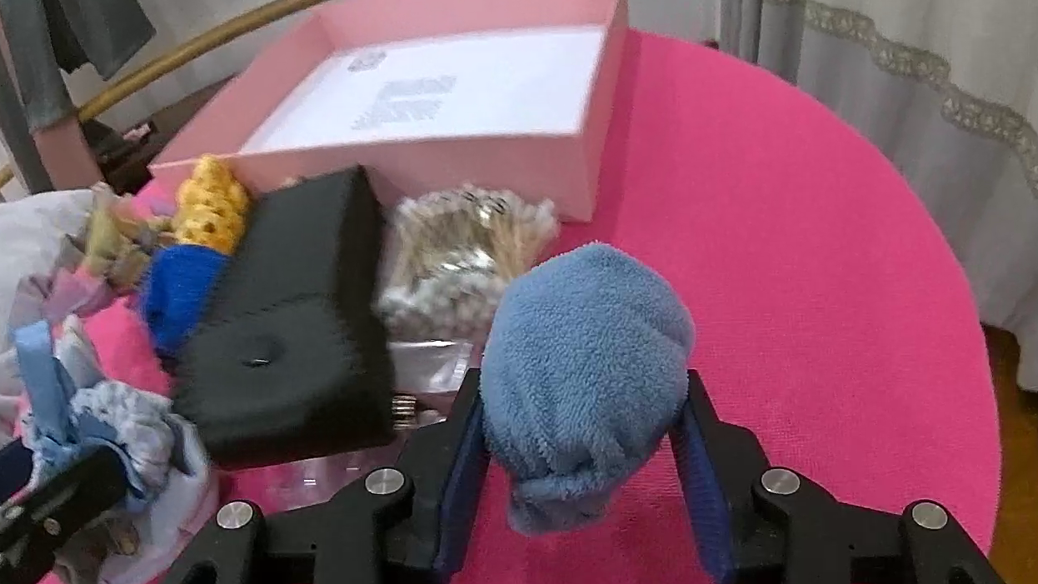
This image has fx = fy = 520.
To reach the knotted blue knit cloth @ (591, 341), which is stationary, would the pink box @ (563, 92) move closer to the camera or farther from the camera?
Closer

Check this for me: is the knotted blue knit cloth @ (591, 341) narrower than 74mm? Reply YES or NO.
YES

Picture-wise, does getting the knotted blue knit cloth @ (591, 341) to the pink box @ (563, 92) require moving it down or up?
Up

